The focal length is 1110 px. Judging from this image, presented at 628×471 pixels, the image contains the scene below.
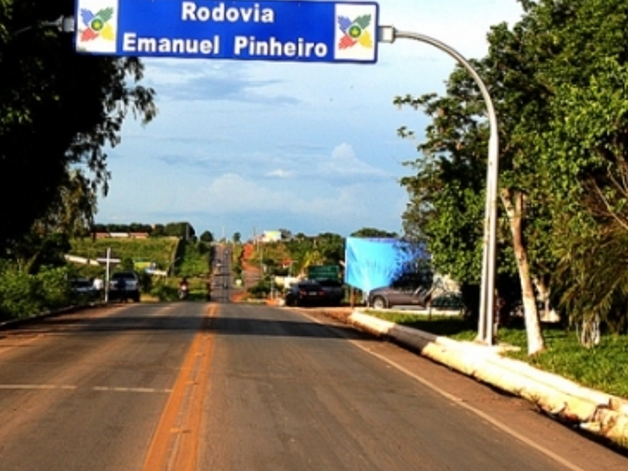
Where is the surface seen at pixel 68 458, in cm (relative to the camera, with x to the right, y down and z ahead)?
(-216, 195, 975)

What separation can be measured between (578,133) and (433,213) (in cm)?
1251

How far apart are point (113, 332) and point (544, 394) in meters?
14.4

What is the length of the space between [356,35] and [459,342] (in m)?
6.91

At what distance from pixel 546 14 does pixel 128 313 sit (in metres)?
25.2

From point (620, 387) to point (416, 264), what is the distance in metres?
27.4

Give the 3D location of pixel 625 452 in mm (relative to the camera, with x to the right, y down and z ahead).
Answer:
(3345, 2335, 11921)

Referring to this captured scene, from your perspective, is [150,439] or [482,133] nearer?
[150,439]

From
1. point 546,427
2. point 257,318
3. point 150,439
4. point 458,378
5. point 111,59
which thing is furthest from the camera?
point 257,318

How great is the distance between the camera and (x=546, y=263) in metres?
24.2

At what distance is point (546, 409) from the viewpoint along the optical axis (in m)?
15.5

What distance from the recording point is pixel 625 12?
19886 mm

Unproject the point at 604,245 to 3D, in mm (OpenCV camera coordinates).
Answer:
(4589, 164, 17578)

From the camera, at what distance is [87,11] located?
2191 centimetres

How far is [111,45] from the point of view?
21.8 metres

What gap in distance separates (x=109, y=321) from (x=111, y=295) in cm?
3252

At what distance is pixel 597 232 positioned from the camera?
1747 centimetres

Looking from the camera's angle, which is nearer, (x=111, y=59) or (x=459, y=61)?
(x=459, y=61)

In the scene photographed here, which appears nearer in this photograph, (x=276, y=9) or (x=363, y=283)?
(x=276, y=9)

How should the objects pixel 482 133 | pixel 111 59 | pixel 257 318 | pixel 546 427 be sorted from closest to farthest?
pixel 546 427 < pixel 482 133 < pixel 111 59 < pixel 257 318

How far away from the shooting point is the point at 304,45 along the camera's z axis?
21553 millimetres

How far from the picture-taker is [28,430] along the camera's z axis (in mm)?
11279

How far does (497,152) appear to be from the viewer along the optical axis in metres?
21.5
